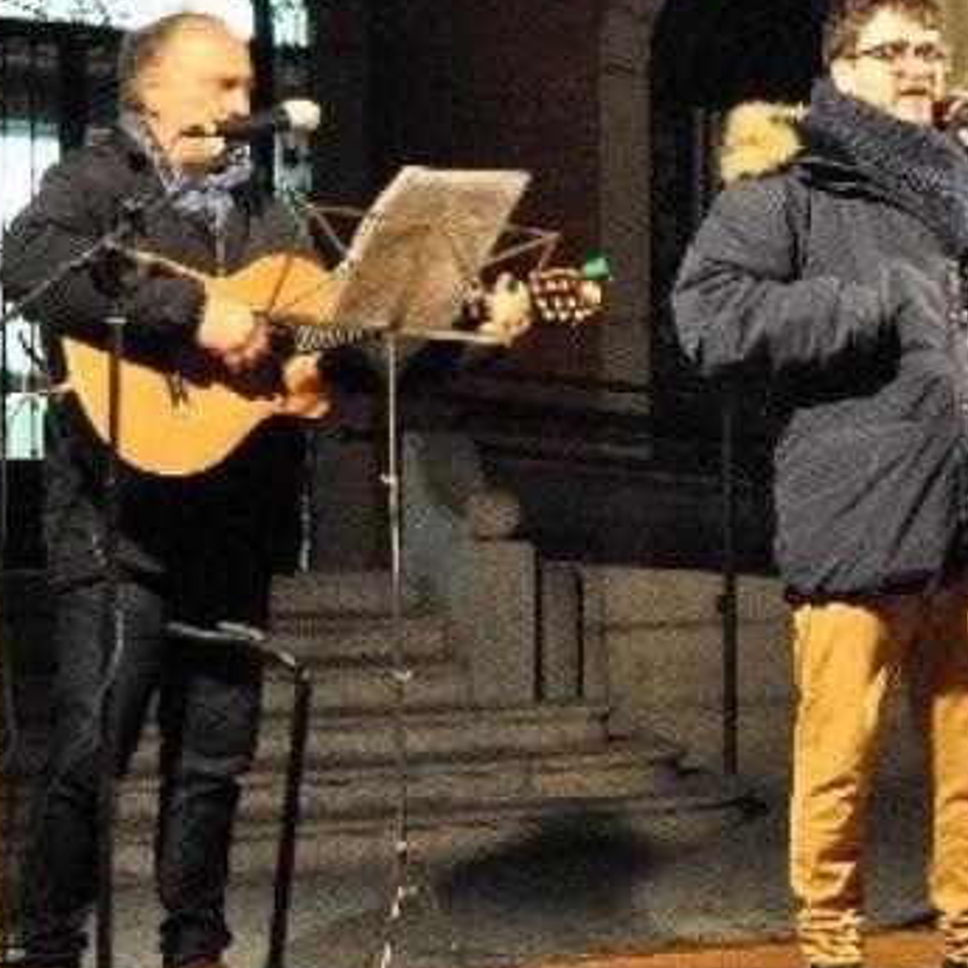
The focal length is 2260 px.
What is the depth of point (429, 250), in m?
3.72
